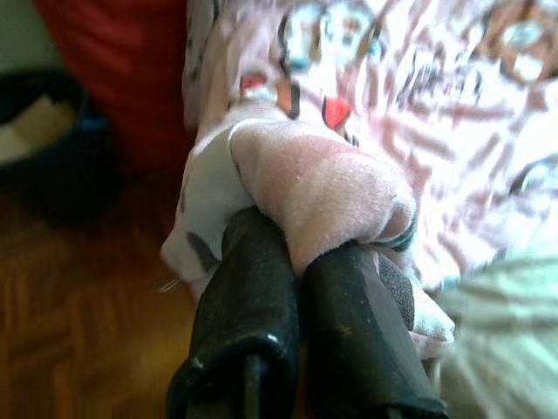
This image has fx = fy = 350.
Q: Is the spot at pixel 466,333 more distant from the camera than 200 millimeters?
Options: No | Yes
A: Yes
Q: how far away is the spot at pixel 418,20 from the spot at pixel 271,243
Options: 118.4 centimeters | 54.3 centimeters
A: 54.3 centimeters
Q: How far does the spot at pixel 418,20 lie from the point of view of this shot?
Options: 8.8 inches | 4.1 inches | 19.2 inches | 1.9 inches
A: 19.2 inches
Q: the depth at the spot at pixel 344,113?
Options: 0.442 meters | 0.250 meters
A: 0.442 meters
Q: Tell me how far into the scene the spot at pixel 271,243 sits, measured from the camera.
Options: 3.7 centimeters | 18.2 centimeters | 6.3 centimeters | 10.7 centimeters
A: 6.3 centimeters
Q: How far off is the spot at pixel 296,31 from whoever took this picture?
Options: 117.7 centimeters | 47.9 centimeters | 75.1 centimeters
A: 47.9 centimeters
